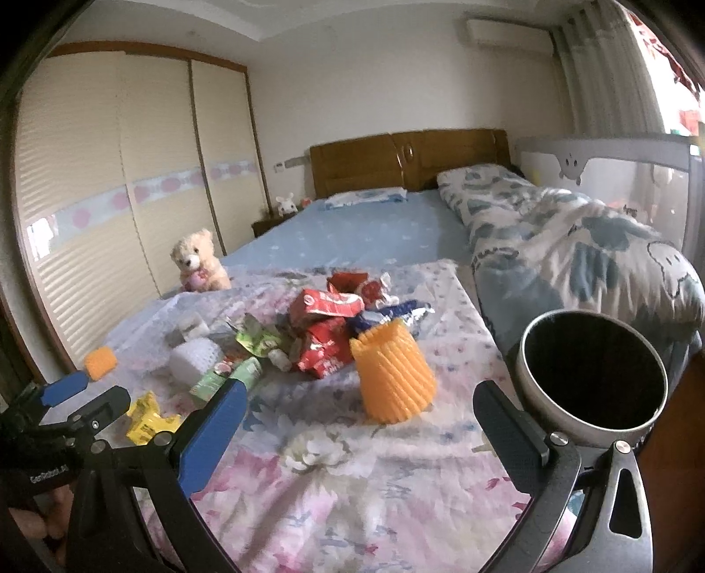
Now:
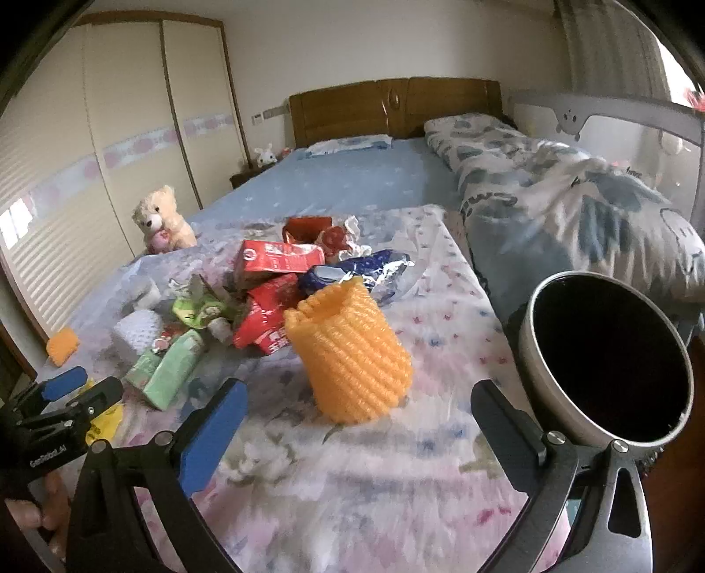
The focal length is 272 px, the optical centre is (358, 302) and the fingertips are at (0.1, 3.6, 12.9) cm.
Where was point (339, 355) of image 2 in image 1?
[390, 367]
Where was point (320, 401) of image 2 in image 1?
[369, 407]
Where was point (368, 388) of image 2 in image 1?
[408, 393]
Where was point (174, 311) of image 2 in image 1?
[238, 341]
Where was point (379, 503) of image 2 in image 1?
[415, 476]
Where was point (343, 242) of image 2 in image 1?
[378, 293]
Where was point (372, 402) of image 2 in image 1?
[409, 404]
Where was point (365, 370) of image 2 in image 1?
[406, 380]
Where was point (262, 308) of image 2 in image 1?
[320, 341]
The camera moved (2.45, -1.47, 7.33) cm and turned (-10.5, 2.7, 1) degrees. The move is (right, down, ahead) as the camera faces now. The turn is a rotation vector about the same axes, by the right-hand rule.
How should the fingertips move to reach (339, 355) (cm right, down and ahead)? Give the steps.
Match in image 1: (390, 367)
Lens distortion: small
With the camera's turn undone = (390, 367) rotated by (10.5, -2.7, -1) degrees = (377, 315)
Disparity in y = 315 - 355 = -40 px
Pixels from centre = 315 - 302 = 13 px
Depth = (focal length * move down - pixels from centre * move ahead) / disparity = (272 * (-1.47) - 13 * 7.33) / (-40) = (-399.84 - 95.29) / (-40) = -495.13 / (-40) = 12.4 cm
Right of the camera = (x - centre x) * depth / focal length = (339 - 358) * 12.4 / 272 = -0.9 cm
Down from the camera = (y - centre y) * depth / focal length = (355 - 302) * 12.4 / 272 = 2.4 cm
Offset = (right, down, depth) - fingertips = (-0.9, 2.4, 12.4) - (0.1, 3.6, 12.9) = (-1.0, -1.2, -0.5) cm
If I closed now, would that point be between the fingertips? maybe
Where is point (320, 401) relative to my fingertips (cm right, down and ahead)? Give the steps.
Match in image 1: (369, 407)
Lens distortion: small
With the camera's turn undone = (369, 407) rotated by (10.5, -2.7, -1) degrees = (357, 353)
Disparity in y = 353 - 401 = -48 px
Pixels from centre = 353 - 302 = 51 px
Depth = (focal length * move down - pixels from centre * move ahead) / disparity = (272 * (-1.47) - 51 * 7.33) / (-48) = (-399.84 - 373.83) / (-48) = -773.67 / (-48) = 16.1 cm
Right of the camera ≈ -2.4 cm
Down from the camera ≈ 6.2 cm
Offset = (right, down, depth) - fingertips = (-2.4, 6.2, 16.1) - (0.1, 3.6, 12.9) = (-2.5, 2.6, 3.2) cm
If I closed now, would that point be between the fingertips? no
